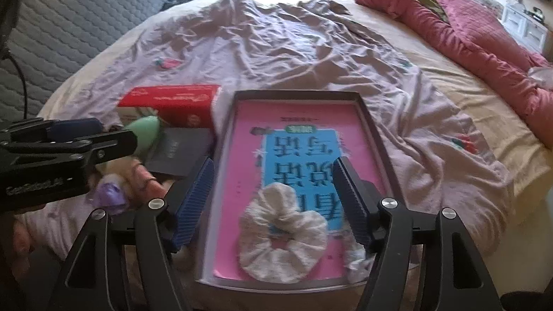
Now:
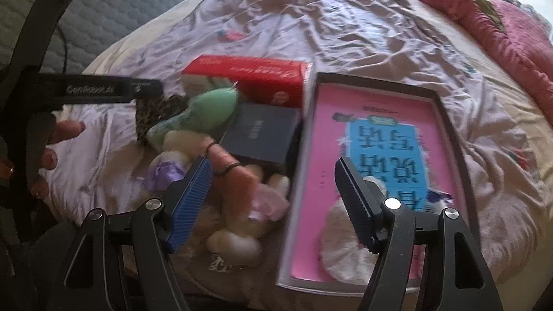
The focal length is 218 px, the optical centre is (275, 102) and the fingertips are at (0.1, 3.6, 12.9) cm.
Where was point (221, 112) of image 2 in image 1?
[145, 138]
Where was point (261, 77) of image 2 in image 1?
[178, 103]
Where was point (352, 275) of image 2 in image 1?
[267, 274]
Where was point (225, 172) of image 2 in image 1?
[145, 187]
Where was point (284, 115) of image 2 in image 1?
[196, 136]
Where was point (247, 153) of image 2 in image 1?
[165, 170]
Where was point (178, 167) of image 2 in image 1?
[115, 186]
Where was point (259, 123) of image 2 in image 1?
[176, 144]
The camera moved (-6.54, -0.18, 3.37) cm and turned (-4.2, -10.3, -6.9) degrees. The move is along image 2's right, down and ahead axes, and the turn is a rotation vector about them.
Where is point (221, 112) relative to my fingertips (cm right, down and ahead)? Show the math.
In image 1: (145, 138)
Lens distortion: too large to triangulate
Estimated depth: about 24.0 cm
Right of the camera = (x - centre x) * depth / focal length = (221 - 275) * 24.0 / 218 = -5.9 cm
Down from the camera = (y - centre y) * depth / focal length = (112 - 102) * 24.0 / 218 = 1.1 cm
Offset = (right, down, depth) - fingertips = (-5.9, 1.1, 24.0) - (0.1, 3.6, 12.9) = (-6.0, -2.5, 11.1) cm
If I closed now, would that point be between the fingertips? no
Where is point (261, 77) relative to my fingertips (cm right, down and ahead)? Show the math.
In image 1: (178, 103)
Lens distortion: too large to triangulate
Estimated depth: about 26.6 cm
Right of the camera = (x - centre x) * depth / focal length = (261 - 275) * 26.6 / 218 = -1.7 cm
Down from the camera = (y - centre y) * depth / focal length = (77 - 102) * 26.6 / 218 = -3.1 cm
Offset = (right, down, depth) - fingertips = (-1.7, -3.1, 26.6) - (0.1, 3.6, 12.9) = (-1.8, -6.7, 13.7) cm
If I closed now, would that point be between the fingertips? no
